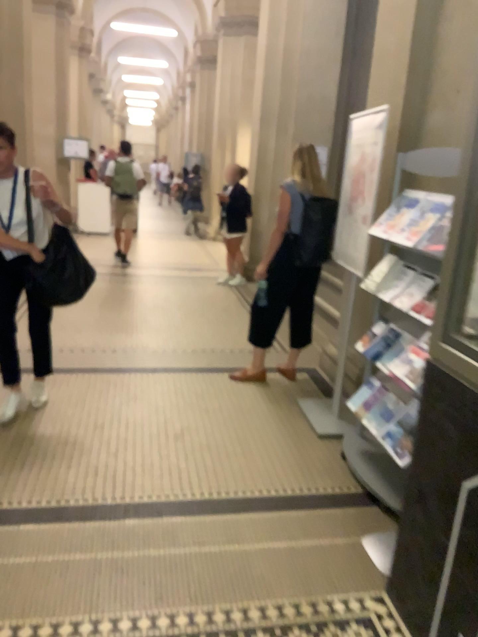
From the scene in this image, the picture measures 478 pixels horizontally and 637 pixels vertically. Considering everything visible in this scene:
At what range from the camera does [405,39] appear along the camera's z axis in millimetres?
3189

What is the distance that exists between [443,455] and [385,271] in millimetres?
1172

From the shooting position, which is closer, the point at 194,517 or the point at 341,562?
the point at 341,562

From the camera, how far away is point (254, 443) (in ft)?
9.80

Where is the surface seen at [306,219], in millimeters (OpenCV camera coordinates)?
(452, -614, 3578)

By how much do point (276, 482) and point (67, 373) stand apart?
1828 millimetres

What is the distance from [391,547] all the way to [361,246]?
1490 millimetres

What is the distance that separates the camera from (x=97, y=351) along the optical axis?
425cm

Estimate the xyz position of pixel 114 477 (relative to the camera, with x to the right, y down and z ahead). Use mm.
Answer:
(-585, 788, 2555)

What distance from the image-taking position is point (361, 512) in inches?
96.0

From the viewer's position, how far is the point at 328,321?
4.66 metres

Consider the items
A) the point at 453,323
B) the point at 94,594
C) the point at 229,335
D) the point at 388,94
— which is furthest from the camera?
the point at 229,335

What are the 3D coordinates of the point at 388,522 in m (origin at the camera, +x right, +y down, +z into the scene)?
(0.66, 0.92, 2.36)

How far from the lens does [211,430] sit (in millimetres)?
3096

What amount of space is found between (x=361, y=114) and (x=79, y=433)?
7.68 feet

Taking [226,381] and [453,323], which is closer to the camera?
[453,323]

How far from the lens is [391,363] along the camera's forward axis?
231 centimetres

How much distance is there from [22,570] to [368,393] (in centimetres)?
175

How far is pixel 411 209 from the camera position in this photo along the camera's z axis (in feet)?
8.28

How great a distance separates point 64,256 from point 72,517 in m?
1.39

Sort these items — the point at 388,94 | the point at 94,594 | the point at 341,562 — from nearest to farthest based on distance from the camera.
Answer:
the point at 94,594, the point at 341,562, the point at 388,94

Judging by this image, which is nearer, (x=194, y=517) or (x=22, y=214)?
(x=194, y=517)

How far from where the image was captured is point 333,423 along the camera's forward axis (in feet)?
10.5
